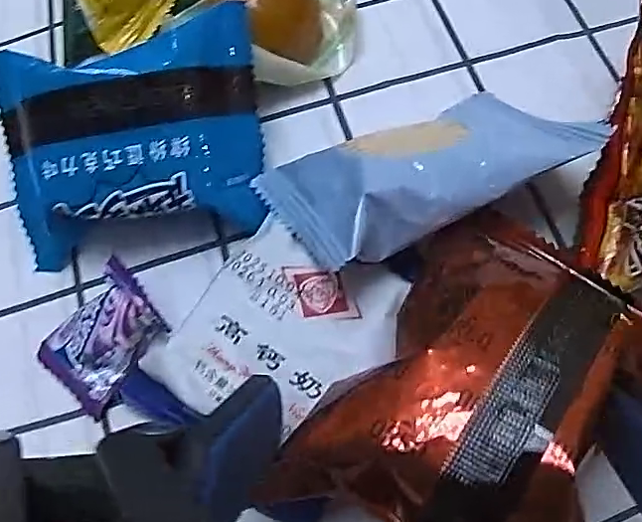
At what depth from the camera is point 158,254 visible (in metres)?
0.222

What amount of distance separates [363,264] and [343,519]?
0.066 metres

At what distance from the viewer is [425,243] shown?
0.183 m

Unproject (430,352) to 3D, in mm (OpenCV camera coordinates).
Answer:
(21, 18, 145)

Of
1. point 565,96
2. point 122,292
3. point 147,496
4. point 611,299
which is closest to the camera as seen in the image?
point 147,496

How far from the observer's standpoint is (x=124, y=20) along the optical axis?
0.773 feet

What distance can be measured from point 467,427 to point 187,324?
8.8 centimetres

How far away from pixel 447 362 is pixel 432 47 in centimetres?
14.0

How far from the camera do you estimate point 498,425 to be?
133 millimetres

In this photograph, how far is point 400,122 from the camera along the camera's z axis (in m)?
0.234

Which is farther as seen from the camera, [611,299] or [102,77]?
[102,77]

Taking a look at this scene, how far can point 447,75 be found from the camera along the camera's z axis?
0.788 ft

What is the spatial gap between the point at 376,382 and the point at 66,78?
12.1 centimetres

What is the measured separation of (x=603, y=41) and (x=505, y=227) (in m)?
0.109

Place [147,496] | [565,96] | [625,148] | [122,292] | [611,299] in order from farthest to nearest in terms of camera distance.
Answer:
[565,96] > [122,292] > [625,148] > [611,299] > [147,496]

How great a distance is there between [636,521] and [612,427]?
6.6 cm

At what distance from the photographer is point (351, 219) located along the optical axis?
0.175 meters

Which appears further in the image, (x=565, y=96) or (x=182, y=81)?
(x=565, y=96)

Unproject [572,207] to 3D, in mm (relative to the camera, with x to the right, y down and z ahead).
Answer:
(76, -16, 215)

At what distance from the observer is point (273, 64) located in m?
0.226

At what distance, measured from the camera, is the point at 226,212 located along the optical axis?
0.690ft

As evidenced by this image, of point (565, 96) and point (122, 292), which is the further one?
point (565, 96)

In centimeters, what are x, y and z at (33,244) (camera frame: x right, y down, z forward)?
(-9.1, -0.4, 22.2)
